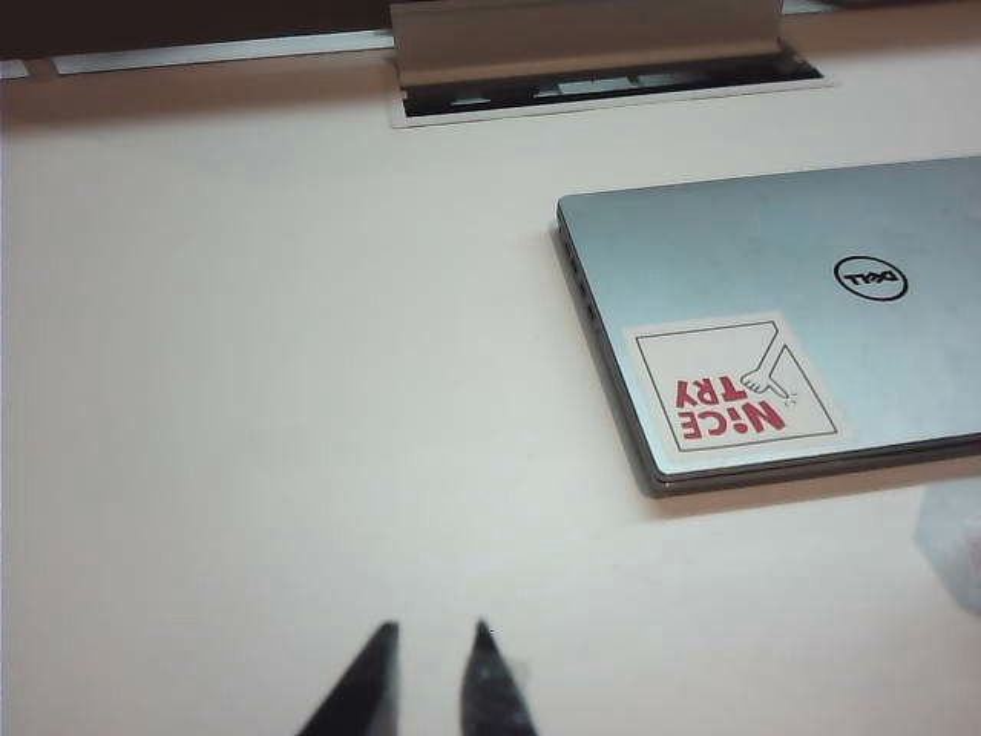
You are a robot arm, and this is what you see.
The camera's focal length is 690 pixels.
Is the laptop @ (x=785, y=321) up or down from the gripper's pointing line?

down

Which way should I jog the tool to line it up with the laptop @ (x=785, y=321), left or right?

right

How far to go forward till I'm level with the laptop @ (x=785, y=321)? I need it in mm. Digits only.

281

